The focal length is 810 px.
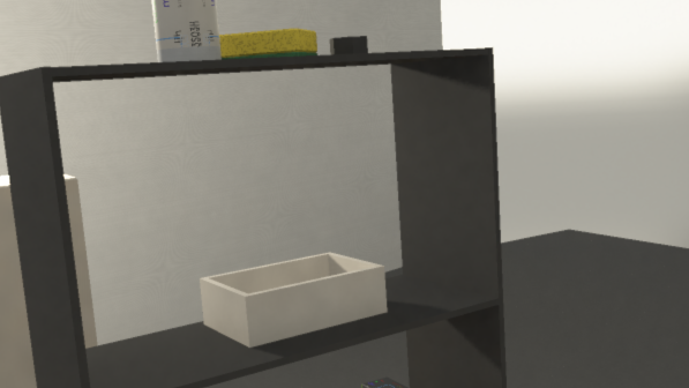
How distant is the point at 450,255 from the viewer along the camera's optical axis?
3.444 feet

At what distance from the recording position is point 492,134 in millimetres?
958

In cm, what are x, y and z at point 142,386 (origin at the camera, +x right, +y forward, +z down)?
(-19.2, 76.7, 18.3)

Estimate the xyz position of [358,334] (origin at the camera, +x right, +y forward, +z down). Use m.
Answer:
(0.015, 0.881, 0.153)

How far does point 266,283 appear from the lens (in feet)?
3.26

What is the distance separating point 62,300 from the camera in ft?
2.36

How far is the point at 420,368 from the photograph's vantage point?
113.6cm

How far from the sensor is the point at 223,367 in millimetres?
804

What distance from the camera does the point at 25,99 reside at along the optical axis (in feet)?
2.40

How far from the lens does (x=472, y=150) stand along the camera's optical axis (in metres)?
0.99

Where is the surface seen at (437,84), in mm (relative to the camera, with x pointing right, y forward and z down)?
(118, 1027, -138)

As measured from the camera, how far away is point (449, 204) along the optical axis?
1.04m
